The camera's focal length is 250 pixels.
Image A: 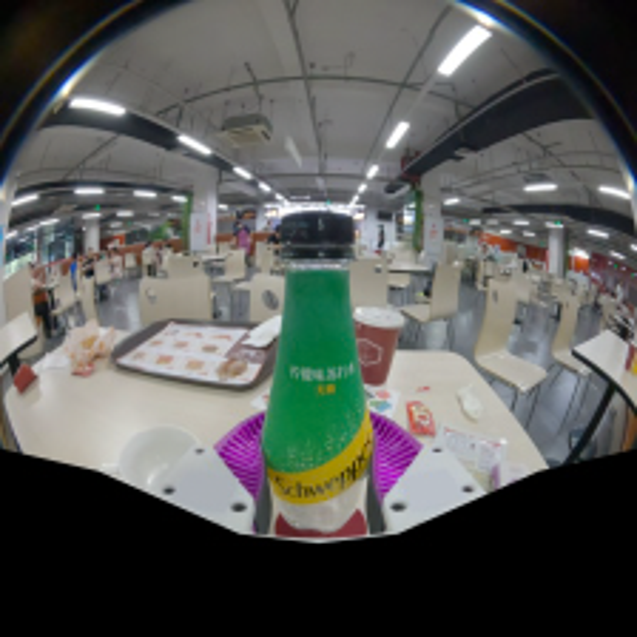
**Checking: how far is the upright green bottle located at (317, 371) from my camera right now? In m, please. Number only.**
0.09

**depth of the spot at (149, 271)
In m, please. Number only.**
5.29

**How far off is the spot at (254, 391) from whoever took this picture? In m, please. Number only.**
0.41

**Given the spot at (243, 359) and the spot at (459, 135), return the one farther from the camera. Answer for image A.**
spot at (459, 135)

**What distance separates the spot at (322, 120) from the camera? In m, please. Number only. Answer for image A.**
3.59

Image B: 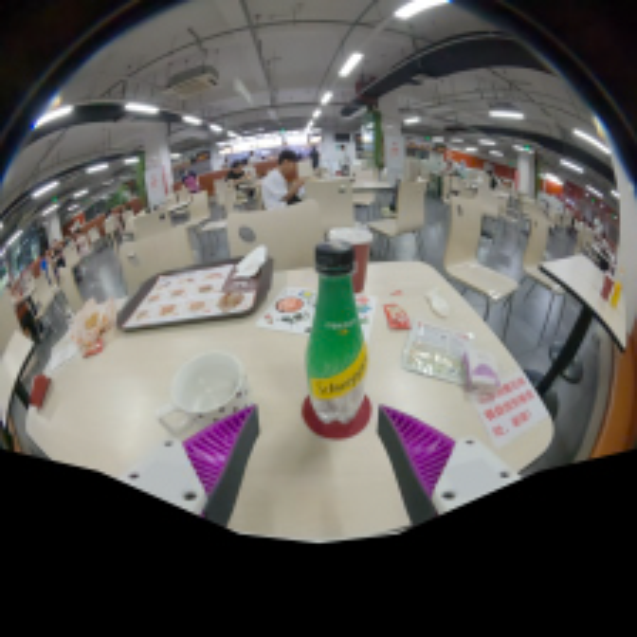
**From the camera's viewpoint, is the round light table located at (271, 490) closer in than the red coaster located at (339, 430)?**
yep

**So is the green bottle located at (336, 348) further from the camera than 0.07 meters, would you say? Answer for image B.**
yep

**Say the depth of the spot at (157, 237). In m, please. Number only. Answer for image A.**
6.05

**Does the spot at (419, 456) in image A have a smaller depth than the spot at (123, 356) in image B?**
yep

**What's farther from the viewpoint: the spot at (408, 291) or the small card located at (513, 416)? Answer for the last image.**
spot at (408, 291)

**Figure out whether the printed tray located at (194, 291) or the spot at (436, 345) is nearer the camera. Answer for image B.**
spot at (436, 345)

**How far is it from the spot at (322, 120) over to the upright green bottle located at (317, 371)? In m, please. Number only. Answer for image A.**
5.12

